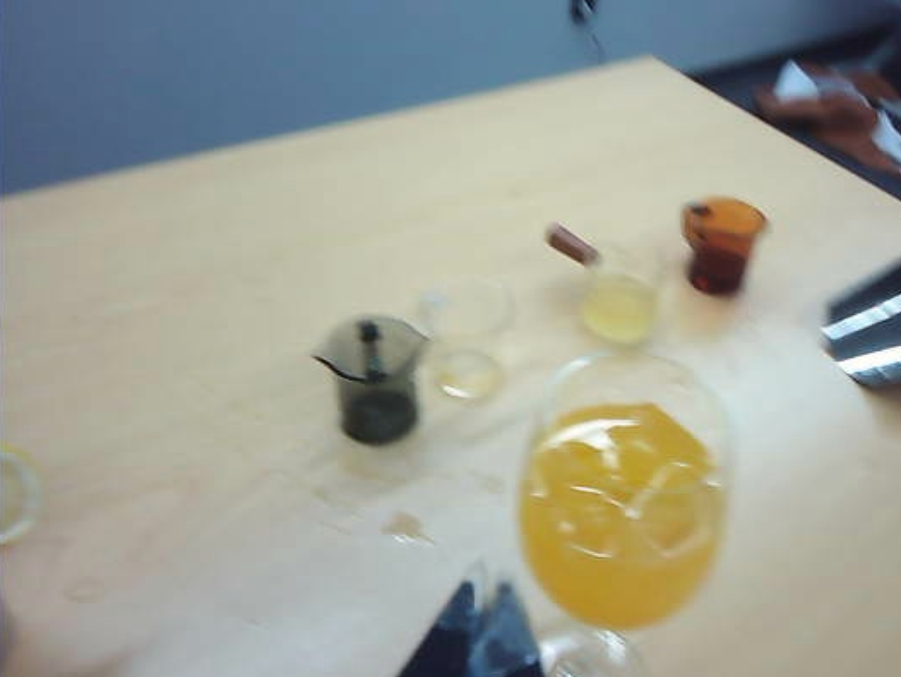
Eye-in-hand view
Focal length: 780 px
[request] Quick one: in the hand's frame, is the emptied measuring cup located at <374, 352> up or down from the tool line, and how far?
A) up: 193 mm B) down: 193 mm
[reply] B
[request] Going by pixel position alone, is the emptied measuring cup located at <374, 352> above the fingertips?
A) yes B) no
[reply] A
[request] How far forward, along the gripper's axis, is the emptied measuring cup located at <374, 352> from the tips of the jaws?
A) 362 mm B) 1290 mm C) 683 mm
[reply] A
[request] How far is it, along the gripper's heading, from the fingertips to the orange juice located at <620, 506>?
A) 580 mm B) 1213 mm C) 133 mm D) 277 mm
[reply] C
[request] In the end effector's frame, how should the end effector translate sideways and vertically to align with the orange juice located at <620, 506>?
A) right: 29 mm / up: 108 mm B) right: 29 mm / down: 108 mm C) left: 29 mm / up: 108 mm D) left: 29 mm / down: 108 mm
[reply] B
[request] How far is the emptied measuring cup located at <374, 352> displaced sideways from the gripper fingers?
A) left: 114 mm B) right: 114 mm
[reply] A
